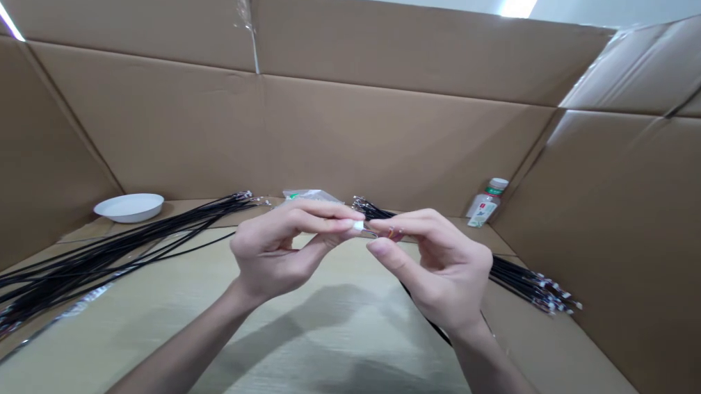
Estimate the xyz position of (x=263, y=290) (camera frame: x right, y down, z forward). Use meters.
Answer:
(-0.066, 0.095, 0.172)

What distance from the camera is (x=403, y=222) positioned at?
15.9 centimetres

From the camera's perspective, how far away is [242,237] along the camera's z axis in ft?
0.477

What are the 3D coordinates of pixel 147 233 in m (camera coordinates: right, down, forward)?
(-0.454, 0.110, 0.510)

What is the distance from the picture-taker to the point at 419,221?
0.526 ft

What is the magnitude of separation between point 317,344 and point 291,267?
284 millimetres

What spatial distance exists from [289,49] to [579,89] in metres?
0.655

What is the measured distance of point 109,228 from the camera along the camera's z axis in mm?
515

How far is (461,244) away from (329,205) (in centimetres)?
9.8

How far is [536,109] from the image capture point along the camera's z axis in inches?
19.97

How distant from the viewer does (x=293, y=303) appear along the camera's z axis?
390 millimetres

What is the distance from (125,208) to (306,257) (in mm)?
591

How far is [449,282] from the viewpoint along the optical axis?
149 millimetres

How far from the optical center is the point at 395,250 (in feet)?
0.487

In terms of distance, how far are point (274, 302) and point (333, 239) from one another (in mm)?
329

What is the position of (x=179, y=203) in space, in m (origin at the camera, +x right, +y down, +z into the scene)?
(-0.489, 0.026, 0.646)

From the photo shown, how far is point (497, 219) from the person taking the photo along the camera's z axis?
26.18 inches

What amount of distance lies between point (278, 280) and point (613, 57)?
2.488ft
